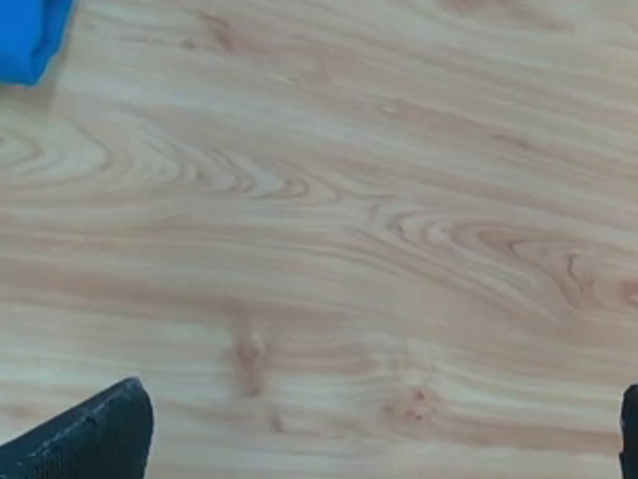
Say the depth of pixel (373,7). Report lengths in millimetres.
About 492 millimetres.

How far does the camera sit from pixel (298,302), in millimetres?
About 417 millimetres.

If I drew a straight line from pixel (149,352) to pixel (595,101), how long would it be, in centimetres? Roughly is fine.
About 33 centimetres.

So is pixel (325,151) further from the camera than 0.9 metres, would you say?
No.

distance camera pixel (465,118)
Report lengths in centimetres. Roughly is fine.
About 49 centimetres.

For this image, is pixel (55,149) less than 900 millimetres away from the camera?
Yes.

